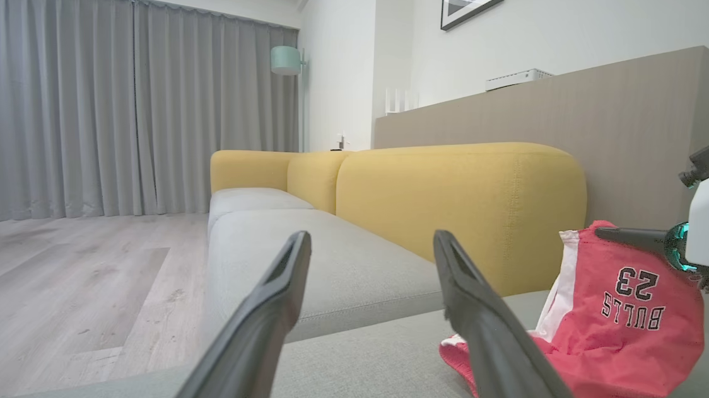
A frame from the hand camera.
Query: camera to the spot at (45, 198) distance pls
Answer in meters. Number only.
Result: 2.81
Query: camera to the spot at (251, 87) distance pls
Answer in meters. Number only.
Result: 3.46
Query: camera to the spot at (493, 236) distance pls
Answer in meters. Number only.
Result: 0.71
